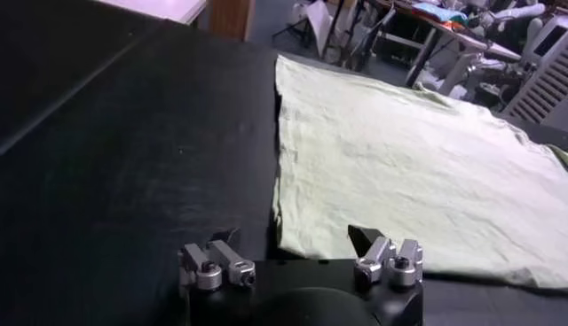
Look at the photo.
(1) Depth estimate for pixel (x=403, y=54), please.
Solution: approximately 377.2 cm
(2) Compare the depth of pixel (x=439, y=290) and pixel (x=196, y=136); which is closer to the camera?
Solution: pixel (x=439, y=290)
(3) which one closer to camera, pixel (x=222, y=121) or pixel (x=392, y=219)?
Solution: pixel (x=392, y=219)
